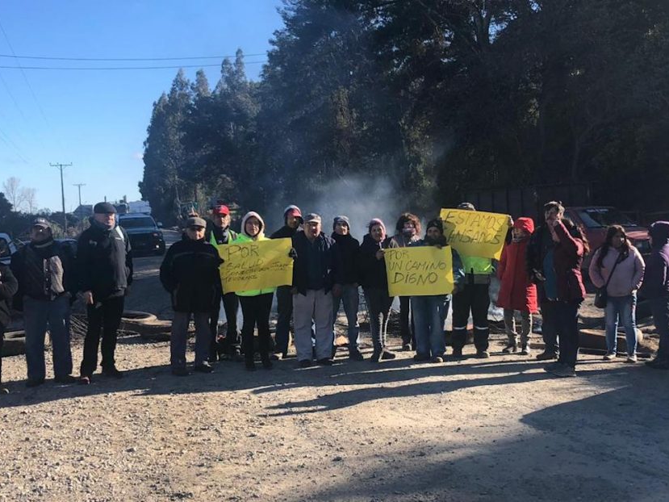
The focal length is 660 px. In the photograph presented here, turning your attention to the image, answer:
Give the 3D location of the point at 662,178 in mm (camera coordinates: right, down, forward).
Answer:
(10567, -2327, 21694)

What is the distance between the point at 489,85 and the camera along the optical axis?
70.7 feet

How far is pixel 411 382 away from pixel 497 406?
1100mm

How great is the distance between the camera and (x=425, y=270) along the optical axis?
311 inches

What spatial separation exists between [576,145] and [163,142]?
64359 mm

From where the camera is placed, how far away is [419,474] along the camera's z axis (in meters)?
4.51

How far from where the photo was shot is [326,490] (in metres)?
4.29

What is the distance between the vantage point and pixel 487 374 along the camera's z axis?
24.2 feet

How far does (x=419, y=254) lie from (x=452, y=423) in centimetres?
270

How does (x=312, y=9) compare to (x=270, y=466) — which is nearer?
(x=270, y=466)

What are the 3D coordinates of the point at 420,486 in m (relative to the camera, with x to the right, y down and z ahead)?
(0.56, 1.53, 4.33)

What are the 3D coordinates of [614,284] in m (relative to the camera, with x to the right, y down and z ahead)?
(3.27, 0.39, 7.85)

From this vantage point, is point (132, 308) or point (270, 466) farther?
point (132, 308)

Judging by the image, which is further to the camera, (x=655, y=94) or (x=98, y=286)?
(x=655, y=94)

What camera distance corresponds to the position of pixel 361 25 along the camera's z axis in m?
30.3

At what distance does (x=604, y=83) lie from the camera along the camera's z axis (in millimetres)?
19642

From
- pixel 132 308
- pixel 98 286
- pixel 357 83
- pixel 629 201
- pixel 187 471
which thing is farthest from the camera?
pixel 357 83

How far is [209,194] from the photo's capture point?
66.8 m

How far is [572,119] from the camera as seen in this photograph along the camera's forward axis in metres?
21.9

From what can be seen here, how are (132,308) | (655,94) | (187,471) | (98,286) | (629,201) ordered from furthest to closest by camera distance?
(629,201) > (655,94) > (132,308) > (98,286) > (187,471)

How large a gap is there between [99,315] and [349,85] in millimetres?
24787

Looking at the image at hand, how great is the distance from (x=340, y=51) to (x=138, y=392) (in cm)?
2752

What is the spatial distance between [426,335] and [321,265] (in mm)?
1545
